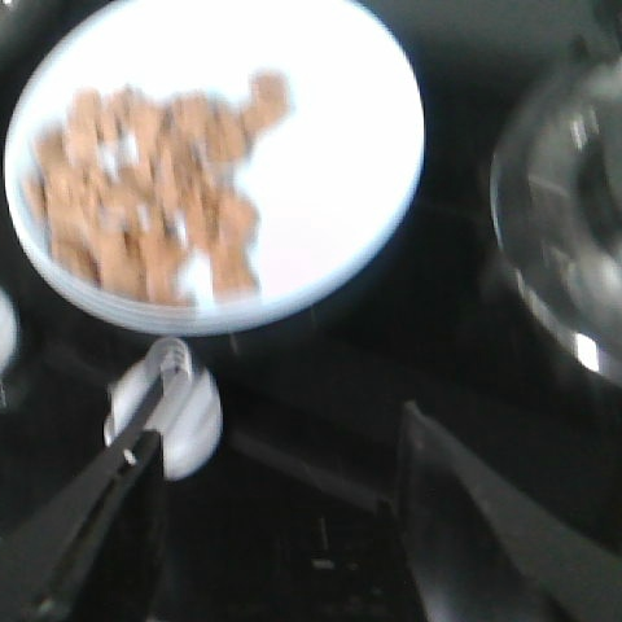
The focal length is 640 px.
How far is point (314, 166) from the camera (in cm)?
29.6
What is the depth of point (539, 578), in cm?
6.6
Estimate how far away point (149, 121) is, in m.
0.316
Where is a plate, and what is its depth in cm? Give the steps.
Pixel: (328, 178)
Edges: (4, 167), (420, 167)
Size in pixels = 420 - 4 = 416 px
Real size: about 18.7 cm
Depth = focal length * real size / size in pixels = 640 * 18.7 / 416 = 28.8 cm
